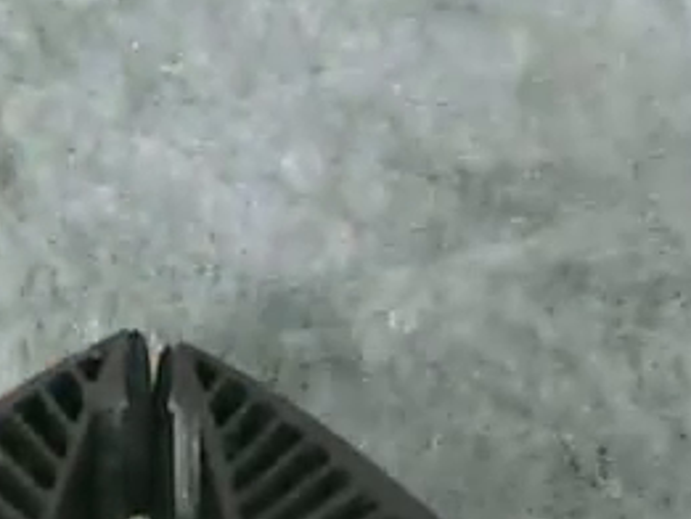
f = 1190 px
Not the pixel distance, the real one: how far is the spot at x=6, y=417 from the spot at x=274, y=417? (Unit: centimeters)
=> Just about 2.6 cm.
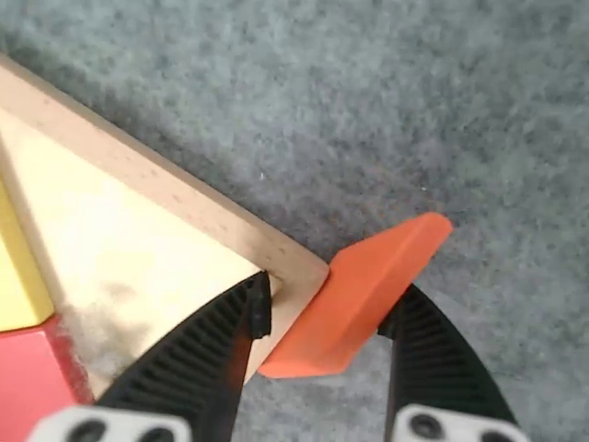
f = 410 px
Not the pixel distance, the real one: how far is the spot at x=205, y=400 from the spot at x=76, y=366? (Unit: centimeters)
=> Just about 7.7 cm.
